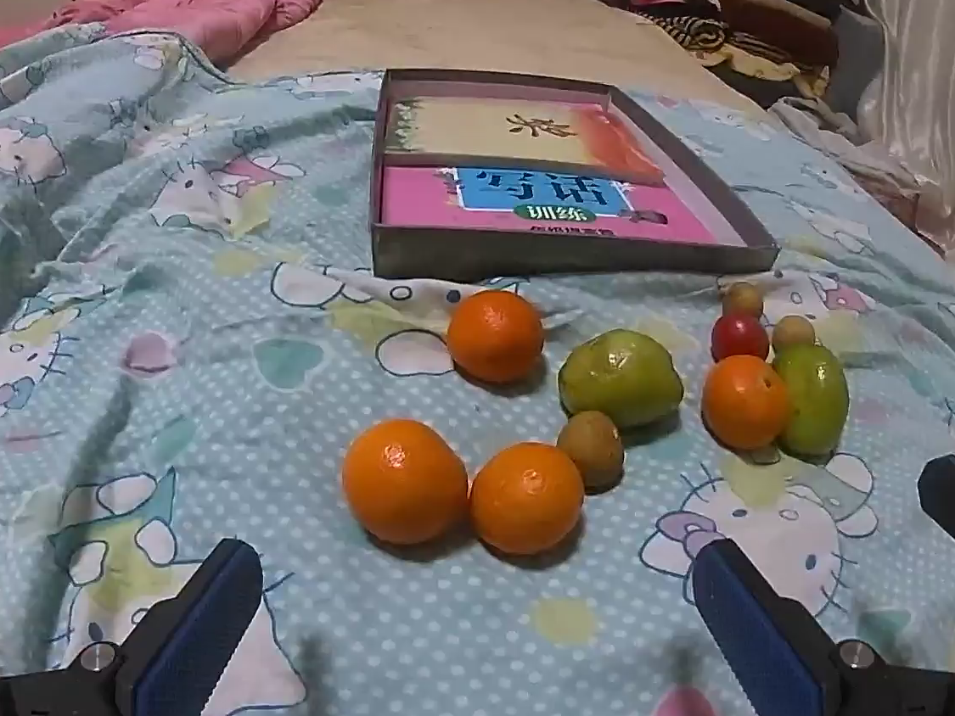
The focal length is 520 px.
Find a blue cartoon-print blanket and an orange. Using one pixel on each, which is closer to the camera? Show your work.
Blue cartoon-print blanket: pixel (102, 326), depth ≈ 20.3 cm
Orange: pixel (403, 479), depth ≈ 14.8 cm
Compare the depths: 14.8 < 20.3
Answer: orange
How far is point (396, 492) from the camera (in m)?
0.148
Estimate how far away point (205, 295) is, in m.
0.200
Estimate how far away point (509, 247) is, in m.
0.234
